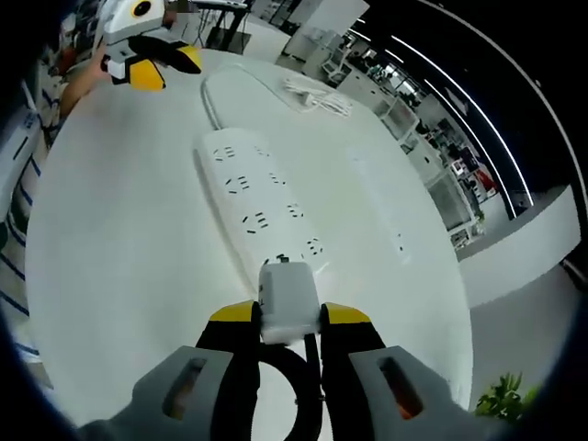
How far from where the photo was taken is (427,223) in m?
0.556

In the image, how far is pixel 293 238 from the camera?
19.6cm

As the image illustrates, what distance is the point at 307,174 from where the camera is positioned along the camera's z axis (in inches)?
12.25

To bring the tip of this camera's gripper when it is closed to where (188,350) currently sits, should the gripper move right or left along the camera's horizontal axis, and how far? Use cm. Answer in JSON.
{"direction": "left", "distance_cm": 5.2}

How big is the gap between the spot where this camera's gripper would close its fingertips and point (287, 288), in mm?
23

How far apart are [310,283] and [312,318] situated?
2.4cm

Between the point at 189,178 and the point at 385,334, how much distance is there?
1.179 feet

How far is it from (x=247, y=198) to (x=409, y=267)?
368 millimetres

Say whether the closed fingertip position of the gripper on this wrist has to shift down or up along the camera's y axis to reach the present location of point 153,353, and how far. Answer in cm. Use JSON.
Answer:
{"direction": "down", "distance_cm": 6.1}

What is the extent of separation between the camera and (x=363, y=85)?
2161 mm

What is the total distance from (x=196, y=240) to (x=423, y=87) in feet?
18.942

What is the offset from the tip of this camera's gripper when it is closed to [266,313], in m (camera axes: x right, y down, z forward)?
(-0.026, -0.002, -0.027)

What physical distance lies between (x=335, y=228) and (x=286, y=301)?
7.72 inches

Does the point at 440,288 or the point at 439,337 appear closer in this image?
the point at 439,337

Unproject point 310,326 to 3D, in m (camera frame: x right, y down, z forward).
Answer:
(0.011, 0.061, 0.098)

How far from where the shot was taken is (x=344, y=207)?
324 mm

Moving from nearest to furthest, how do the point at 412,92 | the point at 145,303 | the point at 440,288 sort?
the point at 145,303 < the point at 440,288 < the point at 412,92

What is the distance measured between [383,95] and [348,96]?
0.565 m

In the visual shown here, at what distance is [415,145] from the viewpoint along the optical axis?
6.101 feet

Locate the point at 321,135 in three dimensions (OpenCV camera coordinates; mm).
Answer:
(64, -190, 404)

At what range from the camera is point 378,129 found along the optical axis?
755mm

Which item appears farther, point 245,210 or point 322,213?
point 322,213

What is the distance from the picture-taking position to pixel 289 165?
0.977ft

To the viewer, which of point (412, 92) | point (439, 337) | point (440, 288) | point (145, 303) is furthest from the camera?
point (412, 92)

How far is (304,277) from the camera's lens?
0.122 m

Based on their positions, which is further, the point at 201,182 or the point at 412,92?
the point at 412,92

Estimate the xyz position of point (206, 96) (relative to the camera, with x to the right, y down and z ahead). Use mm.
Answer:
(-155, -222, 273)
